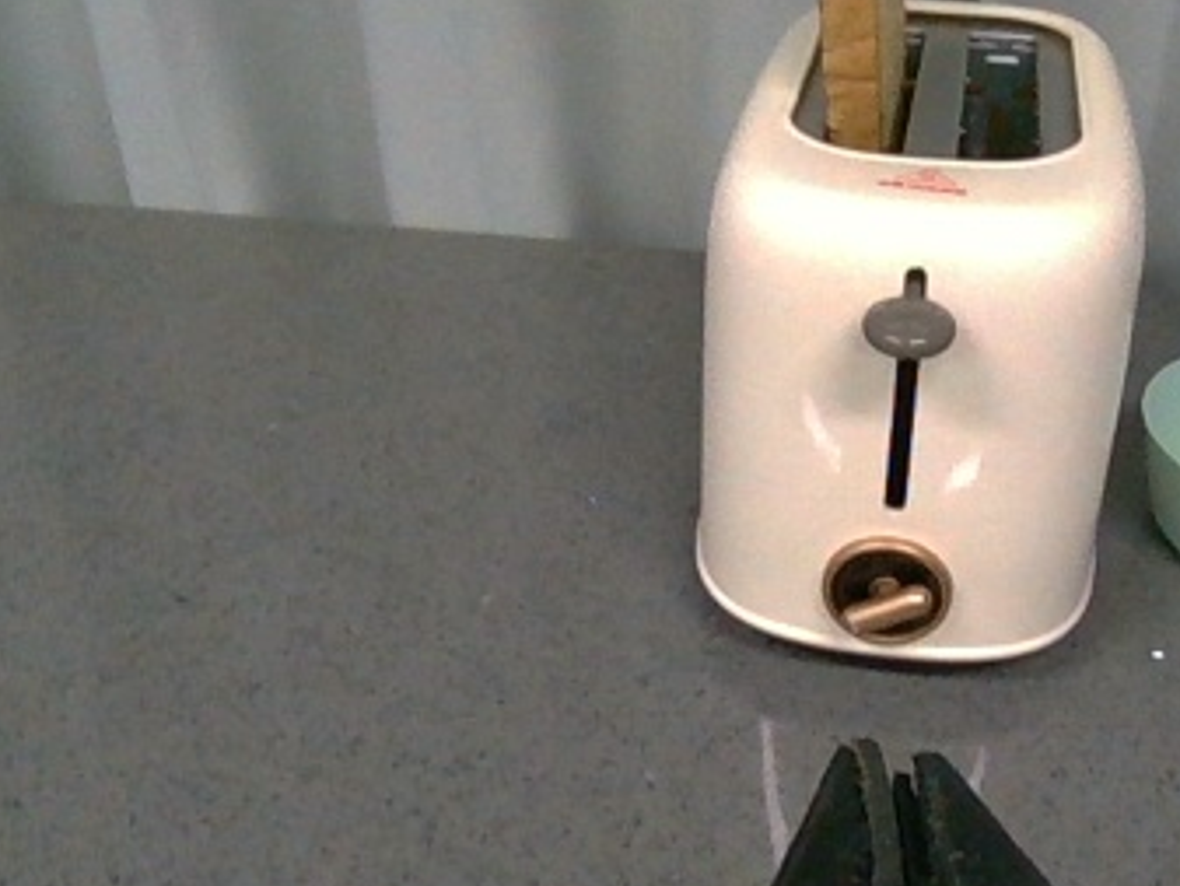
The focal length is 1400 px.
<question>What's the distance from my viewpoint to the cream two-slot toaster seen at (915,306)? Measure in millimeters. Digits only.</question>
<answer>357</answer>
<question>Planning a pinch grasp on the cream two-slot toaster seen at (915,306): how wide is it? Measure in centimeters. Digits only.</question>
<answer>12.0</answer>
